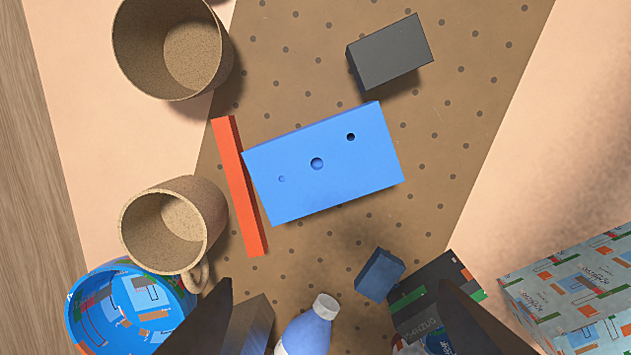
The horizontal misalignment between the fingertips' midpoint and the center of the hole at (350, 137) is 45 mm.
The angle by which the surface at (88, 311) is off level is 81°.
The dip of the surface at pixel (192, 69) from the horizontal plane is 0°.
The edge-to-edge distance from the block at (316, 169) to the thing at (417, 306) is 124 mm.
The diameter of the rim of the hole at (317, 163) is 13 mm.
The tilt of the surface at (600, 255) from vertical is 0°.
